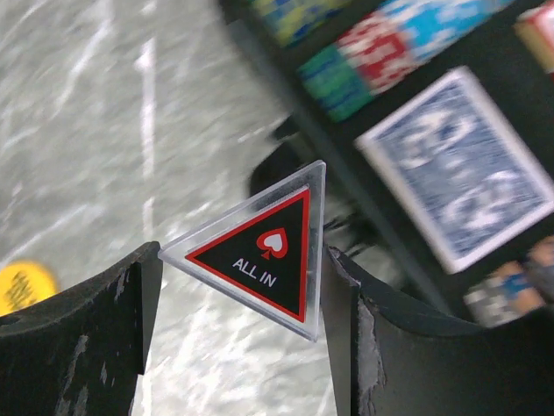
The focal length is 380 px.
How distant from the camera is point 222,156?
268mm

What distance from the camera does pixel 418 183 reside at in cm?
20.8

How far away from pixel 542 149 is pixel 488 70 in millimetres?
51

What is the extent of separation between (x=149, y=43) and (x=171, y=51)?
17mm

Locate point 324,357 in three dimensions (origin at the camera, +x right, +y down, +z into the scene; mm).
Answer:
(33, 105, 269)

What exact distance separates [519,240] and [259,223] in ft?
0.501

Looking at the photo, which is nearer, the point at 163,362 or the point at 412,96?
the point at 412,96

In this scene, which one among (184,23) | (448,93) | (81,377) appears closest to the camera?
(81,377)

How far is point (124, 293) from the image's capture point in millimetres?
103

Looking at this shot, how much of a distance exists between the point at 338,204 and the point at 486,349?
0.645 ft

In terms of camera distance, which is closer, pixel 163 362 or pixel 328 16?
pixel 328 16

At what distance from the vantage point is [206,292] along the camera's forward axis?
0.270 meters

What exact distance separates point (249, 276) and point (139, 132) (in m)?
0.170

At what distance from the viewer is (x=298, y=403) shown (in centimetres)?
26.9

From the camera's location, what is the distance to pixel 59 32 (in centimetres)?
26.9

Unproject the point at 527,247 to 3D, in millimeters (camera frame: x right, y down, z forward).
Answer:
(135, 21, 212)

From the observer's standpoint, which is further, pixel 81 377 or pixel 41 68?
pixel 41 68

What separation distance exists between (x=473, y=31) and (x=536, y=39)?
0.032m

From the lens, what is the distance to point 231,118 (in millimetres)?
267

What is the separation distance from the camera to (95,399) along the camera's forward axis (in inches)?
3.32

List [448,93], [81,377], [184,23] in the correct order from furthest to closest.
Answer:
[184,23], [448,93], [81,377]

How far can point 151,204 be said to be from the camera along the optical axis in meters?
0.269

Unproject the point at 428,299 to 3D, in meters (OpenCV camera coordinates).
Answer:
(0.083, 0.051, 0.214)
